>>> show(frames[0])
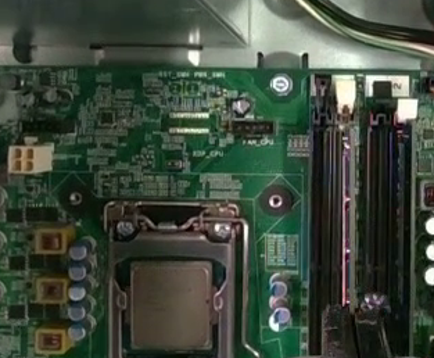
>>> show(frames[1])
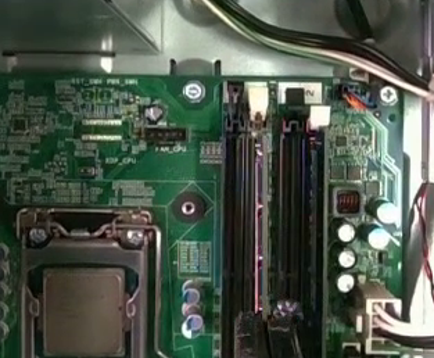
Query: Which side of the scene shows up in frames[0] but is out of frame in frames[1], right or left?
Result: Left.
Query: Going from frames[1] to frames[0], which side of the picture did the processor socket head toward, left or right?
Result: Right.
